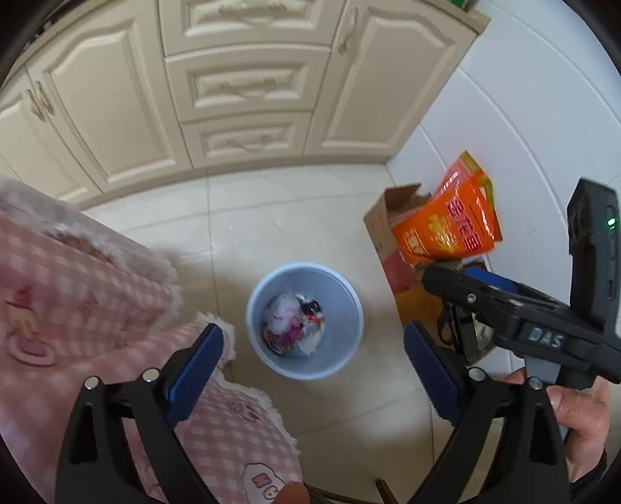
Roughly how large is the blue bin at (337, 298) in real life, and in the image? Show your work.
True span ≈ 24.8 cm
Edges: (304, 262), (304, 380)
Span in the image = 380 - 262 = 118 px
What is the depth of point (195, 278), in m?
0.713
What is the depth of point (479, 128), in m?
0.499
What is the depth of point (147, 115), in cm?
45.1
